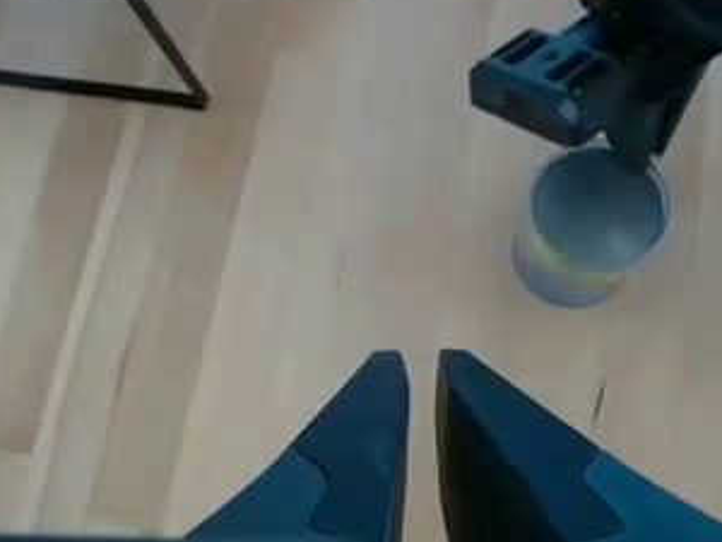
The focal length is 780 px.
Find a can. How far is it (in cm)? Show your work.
Location: (595, 210)
Endpoints: (527, 201), (645, 254)
Apparent size = √((645 - 527)² + (254 - 201)²) = 129 px
True size ≈ 6.2 cm
Distance = focal length × true size / apparent size = 780 × 6.2 / 129 = 37.5 cm
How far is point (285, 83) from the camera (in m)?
0.53
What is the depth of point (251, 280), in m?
0.50
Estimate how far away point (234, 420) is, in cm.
47.4
